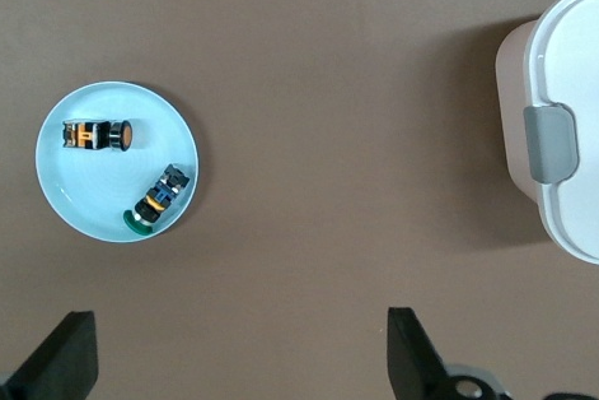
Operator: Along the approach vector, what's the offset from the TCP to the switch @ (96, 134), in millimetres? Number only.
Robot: 362
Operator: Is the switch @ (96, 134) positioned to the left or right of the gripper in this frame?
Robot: left
